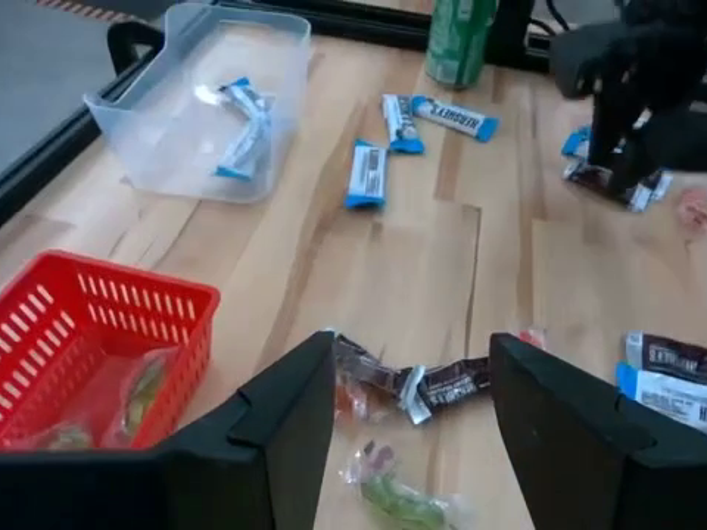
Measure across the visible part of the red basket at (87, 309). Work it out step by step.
True size ≈ 9.3 cm
Edges: (54, 252), (58, 417)
Apparent size = √((58 - 54)² + (417 - 252)²) = 165 px
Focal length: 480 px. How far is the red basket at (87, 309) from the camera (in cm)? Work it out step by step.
Depth = focal length · true size / apparent size = 480 · 9.3 / 165 = 27.1 cm
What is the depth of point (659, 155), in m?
0.315
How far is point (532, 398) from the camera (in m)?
0.083
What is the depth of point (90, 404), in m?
0.270
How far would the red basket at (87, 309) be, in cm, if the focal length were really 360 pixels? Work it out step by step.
Depth = focal length · true size / apparent size = 360 · 9.3 / 165 = 20.3 cm
